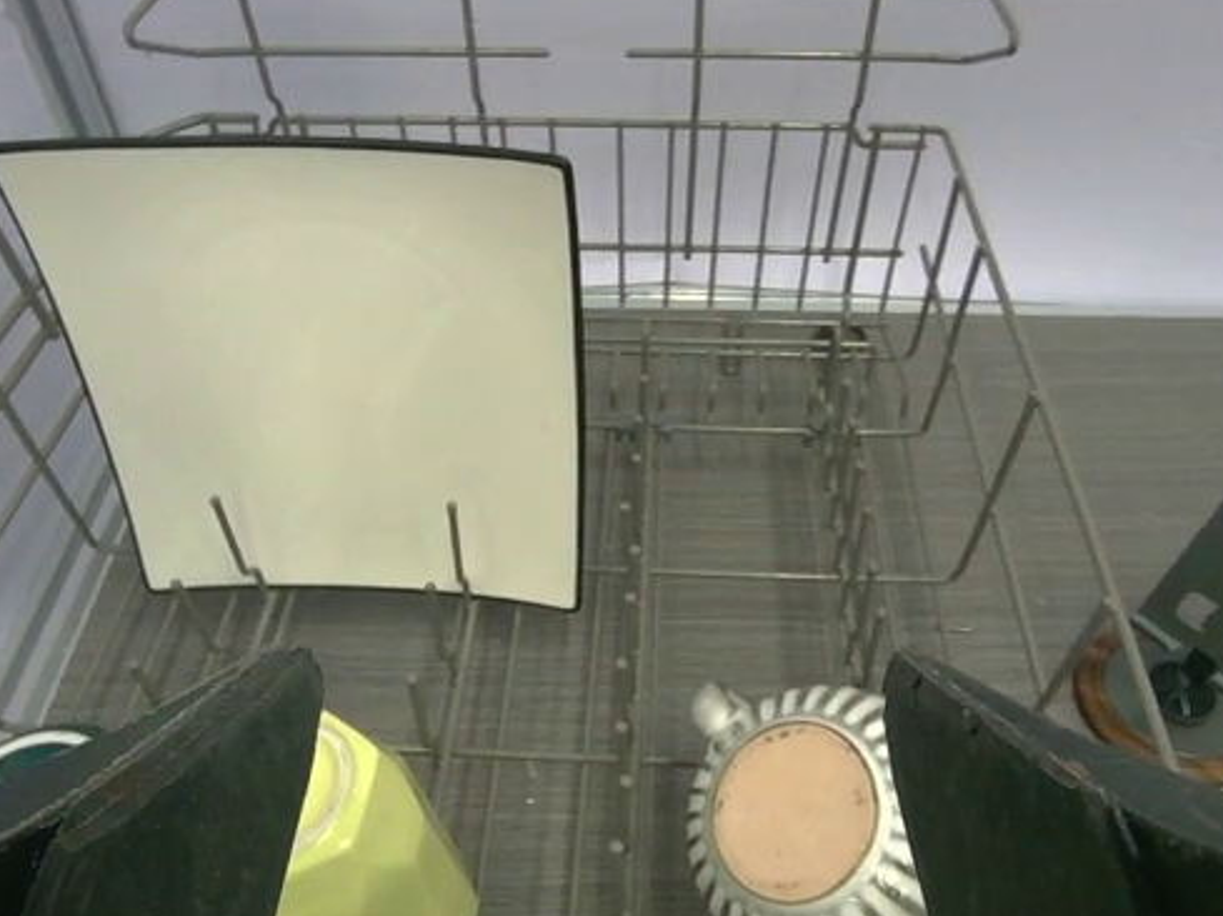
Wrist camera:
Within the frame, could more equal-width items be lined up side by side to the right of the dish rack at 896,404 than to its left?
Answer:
no
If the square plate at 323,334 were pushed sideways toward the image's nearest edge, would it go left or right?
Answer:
left
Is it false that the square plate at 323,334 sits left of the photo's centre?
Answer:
no
